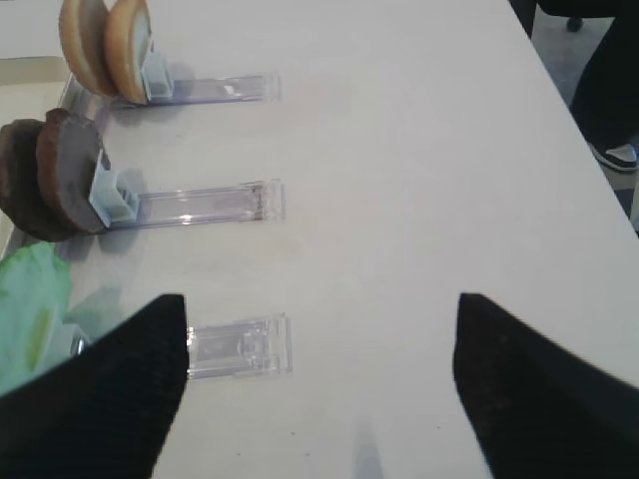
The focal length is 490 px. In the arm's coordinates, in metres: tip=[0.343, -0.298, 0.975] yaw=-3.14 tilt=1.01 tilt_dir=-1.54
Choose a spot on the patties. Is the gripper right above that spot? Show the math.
Patties: at (60, 180)
Going straight down, the gripper lands at: (333, 472)
Error right in the image ≈ -0.175 m
Error up in the image ≈ 0.158 m
Image right, in the arm's axes = (cos(yaw), sin(yaw)) = (cos(-3.14), sin(-3.14)) = (-1.000, -0.002)
Image up, in the arm's axes = (-sin(yaw), cos(yaw)) = (0.002, -1.000)
Move = error right · image right + error up · image up = -0.175 · (-1.000, -0.002) + 0.158 · (0.002, -1.000) = (0.175, -0.158) m
Goal = tip + move = (0.343, -0.298) + (0.175, -0.158) = (0.518, -0.456) m
Length of the move = √(0.175² + (-0.158)²) = 0.236 m
Lined up (within 0.02 m)? 0.236 ≥ 0.02, so no
